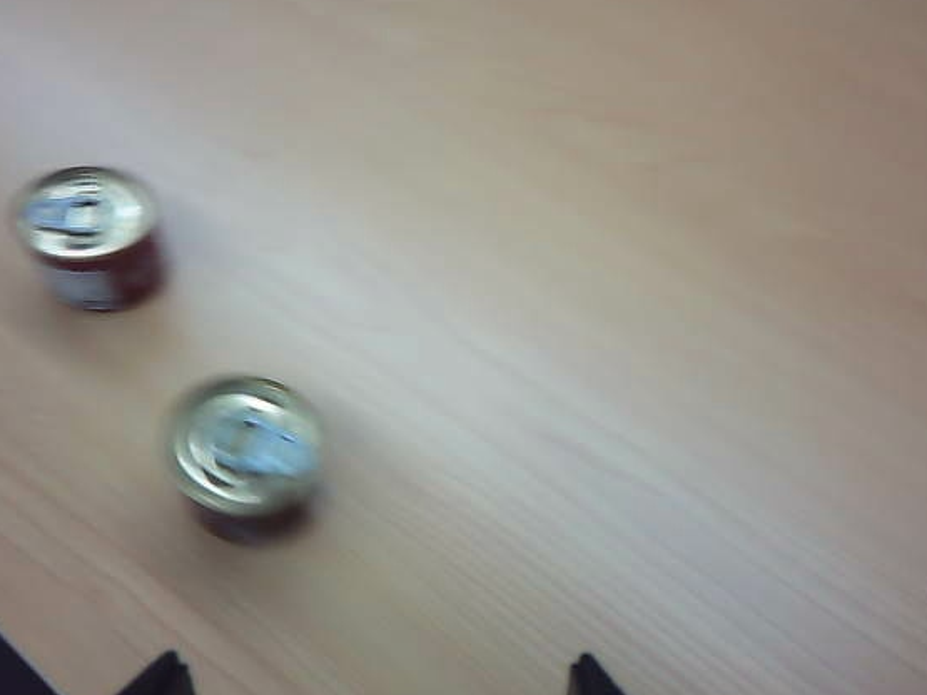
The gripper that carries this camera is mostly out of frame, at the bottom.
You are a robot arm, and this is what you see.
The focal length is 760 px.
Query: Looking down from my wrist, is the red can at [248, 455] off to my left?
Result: yes
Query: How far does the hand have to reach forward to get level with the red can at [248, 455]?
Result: About 14.9 centimetres.
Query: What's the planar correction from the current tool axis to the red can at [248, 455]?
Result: 6.6 centimetres left; 7.6 centimetres down.
